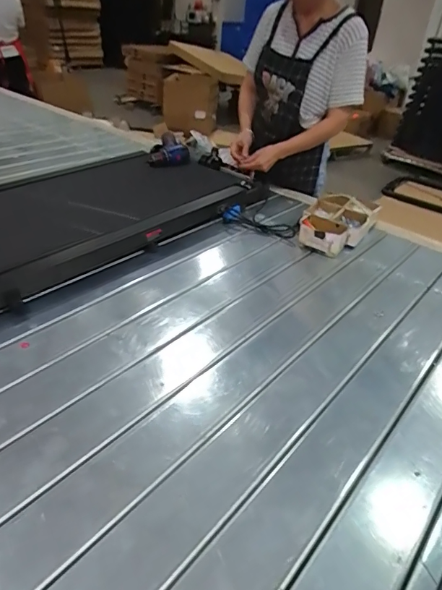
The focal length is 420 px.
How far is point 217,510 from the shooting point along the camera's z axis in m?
0.55

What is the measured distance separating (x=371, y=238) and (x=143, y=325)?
822 mm

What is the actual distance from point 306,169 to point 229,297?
2.692ft

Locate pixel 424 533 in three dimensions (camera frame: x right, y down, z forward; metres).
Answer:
(0.266, 0.312, 0.546)

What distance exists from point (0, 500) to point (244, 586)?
325 mm

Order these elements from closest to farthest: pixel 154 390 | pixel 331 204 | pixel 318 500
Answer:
pixel 318 500 → pixel 154 390 → pixel 331 204

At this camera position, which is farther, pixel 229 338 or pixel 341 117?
pixel 341 117

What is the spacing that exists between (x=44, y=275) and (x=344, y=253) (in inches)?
31.57

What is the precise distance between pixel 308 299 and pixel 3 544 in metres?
0.74

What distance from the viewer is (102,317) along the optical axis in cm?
86.1

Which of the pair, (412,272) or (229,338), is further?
(412,272)

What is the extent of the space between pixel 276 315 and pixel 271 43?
1.08 m

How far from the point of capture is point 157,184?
145.7cm

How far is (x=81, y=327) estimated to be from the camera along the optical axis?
2.740ft

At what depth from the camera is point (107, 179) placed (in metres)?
1.39

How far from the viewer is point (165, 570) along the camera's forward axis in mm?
483

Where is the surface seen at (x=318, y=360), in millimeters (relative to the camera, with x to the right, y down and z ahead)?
(187, 125, 799)

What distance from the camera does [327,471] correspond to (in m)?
0.60

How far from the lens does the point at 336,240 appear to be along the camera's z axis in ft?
3.78

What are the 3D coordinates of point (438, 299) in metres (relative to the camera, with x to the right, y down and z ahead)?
(0.540, 0.012, 1.037)

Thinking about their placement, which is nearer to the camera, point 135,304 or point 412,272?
point 135,304

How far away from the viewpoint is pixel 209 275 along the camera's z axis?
1.04 m

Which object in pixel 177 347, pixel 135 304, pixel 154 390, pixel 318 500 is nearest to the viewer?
pixel 318 500
